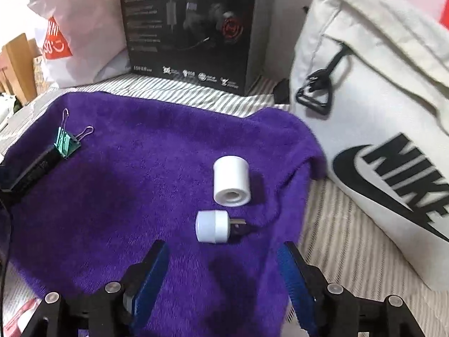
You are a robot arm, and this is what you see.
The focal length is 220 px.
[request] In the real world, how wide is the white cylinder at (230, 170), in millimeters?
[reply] 27 millimeters
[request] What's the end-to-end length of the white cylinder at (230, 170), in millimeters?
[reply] 41 millimeters
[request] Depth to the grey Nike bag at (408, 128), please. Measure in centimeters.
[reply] 11.5 centimeters
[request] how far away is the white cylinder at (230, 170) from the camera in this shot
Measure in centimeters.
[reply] 17.0 centimeters
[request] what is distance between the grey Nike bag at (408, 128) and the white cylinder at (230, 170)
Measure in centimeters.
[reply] 14.5 centimeters
